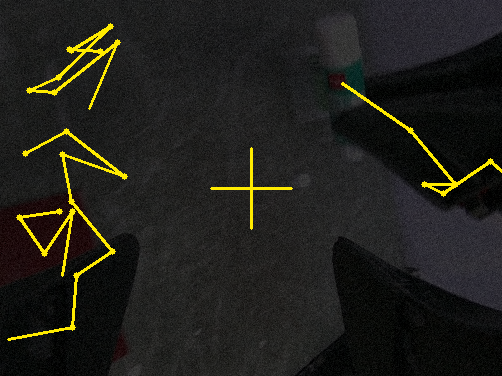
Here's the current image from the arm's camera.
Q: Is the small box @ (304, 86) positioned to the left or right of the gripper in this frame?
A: I'm going with right.
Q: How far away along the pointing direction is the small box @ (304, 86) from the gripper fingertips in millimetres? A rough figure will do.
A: Around 371 millimetres forward.
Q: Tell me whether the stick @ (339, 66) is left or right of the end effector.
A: Right, no doubt.
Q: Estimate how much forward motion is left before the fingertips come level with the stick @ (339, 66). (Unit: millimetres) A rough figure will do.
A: Close to 64 millimetres.
